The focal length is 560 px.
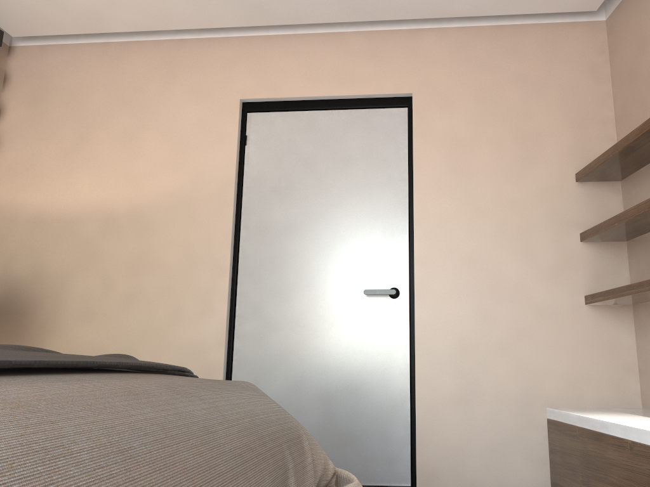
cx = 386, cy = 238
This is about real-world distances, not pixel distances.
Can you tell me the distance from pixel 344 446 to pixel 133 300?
1377 mm

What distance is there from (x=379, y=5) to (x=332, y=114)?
0.65m

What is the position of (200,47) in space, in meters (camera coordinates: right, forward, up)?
(-1.11, 3.33, 1.14)

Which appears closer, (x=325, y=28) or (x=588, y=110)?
(x=588, y=110)

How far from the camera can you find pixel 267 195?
10.3 ft

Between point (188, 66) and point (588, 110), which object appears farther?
point (188, 66)

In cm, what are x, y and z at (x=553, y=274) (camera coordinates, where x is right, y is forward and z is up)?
(86, 288, -19)

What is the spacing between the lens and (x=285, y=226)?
310cm

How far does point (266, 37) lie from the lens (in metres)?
3.31

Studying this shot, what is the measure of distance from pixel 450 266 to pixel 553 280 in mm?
531

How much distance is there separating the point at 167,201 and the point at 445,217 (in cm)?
155

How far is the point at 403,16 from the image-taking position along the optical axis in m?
3.13

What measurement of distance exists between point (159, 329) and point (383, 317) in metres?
1.20

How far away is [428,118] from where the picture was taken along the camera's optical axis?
3.12 m

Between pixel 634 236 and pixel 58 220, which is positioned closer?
pixel 634 236

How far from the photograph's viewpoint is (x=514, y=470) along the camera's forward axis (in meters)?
2.70

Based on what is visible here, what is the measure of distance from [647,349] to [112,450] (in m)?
2.64

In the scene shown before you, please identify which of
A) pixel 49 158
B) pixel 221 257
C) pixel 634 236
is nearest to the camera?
pixel 634 236

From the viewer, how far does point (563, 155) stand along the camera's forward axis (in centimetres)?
301

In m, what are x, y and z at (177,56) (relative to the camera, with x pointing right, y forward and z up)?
(-1.24, 3.33, 1.08)

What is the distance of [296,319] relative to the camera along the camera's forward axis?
9.81 feet

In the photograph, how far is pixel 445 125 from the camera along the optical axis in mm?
3104

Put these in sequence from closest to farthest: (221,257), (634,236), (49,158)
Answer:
(634,236), (221,257), (49,158)
